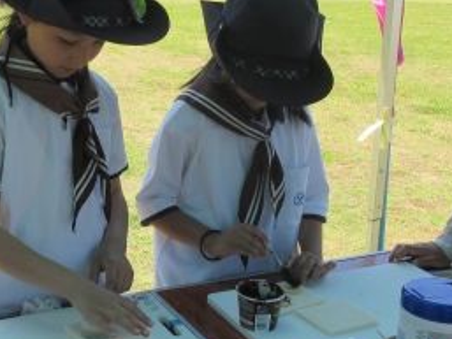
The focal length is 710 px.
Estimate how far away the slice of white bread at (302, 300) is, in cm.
180.7
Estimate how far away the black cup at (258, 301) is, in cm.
163.1
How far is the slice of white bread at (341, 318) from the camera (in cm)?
166.9
